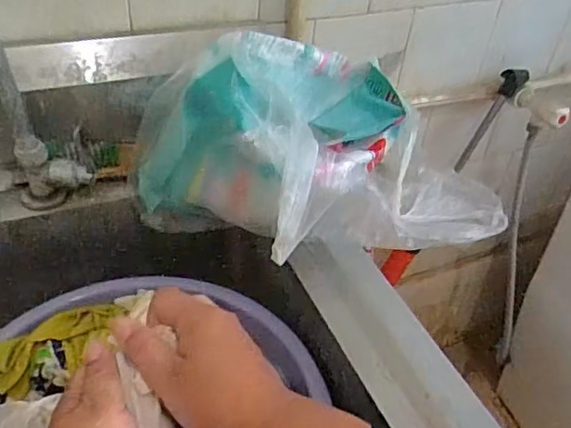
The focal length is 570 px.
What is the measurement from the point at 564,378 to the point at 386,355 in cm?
71.9

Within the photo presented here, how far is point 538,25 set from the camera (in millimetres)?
852

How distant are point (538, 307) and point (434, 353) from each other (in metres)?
0.675

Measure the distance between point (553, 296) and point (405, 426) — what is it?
27.02 inches

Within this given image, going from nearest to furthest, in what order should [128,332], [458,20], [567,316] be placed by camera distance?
1. [128,332]
2. [458,20]
3. [567,316]

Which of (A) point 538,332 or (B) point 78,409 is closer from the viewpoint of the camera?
(B) point 78,409

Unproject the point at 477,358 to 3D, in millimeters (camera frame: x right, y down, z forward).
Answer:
(446, 334, 1312)

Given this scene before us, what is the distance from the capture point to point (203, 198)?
561 millimetres

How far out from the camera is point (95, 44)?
0.579 m

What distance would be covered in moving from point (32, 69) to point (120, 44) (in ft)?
0.299

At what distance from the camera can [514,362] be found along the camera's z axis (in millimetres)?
1140

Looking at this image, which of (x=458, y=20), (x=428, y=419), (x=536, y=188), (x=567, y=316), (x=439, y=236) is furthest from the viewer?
(x=536, y=188)

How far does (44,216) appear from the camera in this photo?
0.578 metres

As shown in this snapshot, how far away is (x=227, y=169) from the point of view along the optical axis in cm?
54.6

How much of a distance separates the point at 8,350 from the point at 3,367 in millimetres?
15

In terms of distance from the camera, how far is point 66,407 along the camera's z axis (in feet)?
1.110

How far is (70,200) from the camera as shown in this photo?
1.924ft

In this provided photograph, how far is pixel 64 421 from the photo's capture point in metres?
0.325

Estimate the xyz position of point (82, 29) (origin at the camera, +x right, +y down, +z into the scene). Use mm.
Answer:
(-210, -190, 583)

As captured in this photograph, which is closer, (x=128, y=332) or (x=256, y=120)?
(x=128, y=332)

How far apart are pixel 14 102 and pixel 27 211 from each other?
0.391 feet

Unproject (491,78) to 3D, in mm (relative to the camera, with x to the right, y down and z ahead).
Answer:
(315, -208, 865)

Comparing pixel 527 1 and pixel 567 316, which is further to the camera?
pixel 567 316
